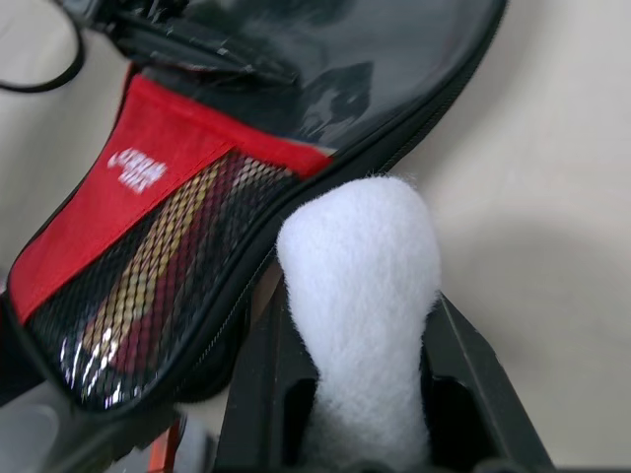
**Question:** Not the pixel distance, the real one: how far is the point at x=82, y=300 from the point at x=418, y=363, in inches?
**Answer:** 5.5 inches

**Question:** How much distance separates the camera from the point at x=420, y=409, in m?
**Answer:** 0.062 metres

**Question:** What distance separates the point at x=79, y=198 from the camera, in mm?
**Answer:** 176 millimetres

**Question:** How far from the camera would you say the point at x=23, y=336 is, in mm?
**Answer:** 154 millimetres

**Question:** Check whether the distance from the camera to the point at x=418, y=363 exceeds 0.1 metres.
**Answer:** nope

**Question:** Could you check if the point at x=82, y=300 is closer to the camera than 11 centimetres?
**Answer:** nope

